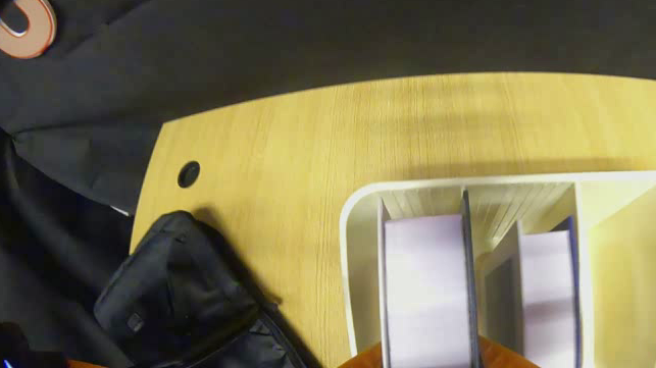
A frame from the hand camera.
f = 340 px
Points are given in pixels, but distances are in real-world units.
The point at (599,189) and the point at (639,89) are 371 mm apart.
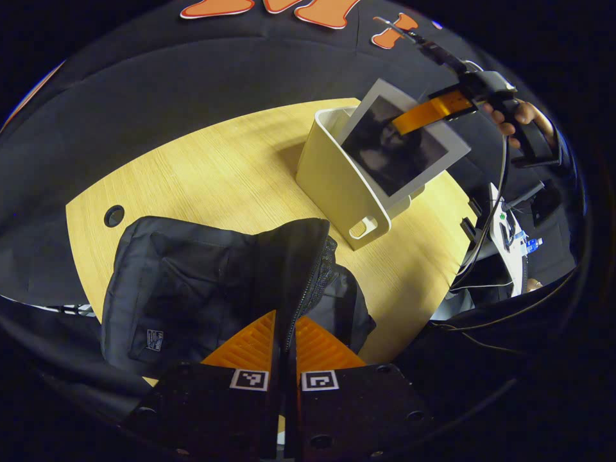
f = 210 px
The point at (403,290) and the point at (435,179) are 511 mm apart.
